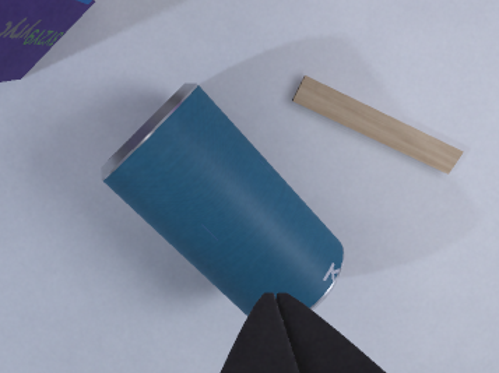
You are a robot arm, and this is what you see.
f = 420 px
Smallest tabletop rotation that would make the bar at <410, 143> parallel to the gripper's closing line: 23°
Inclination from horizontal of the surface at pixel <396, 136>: 0°
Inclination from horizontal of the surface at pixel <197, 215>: 6°
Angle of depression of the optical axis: 72°
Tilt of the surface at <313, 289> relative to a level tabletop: 19°
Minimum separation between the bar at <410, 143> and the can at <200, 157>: 36 mm
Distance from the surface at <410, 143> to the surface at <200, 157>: 130 mm
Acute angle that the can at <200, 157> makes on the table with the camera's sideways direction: 49°
